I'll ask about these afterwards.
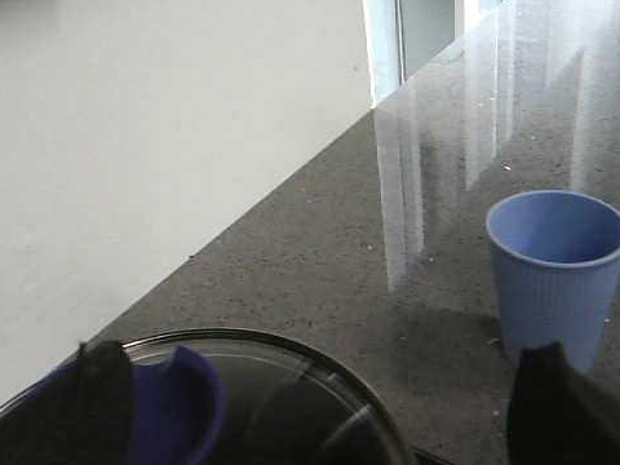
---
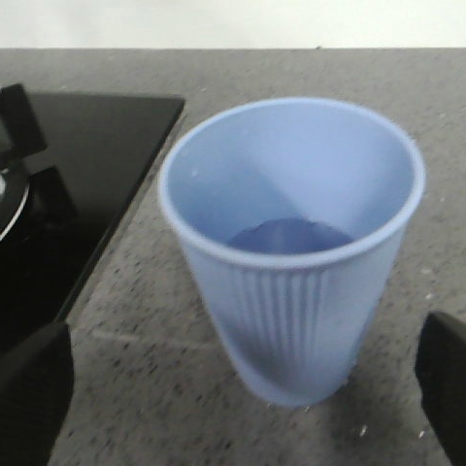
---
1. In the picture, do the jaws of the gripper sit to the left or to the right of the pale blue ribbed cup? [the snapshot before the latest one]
left
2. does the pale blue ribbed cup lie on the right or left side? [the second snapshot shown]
right
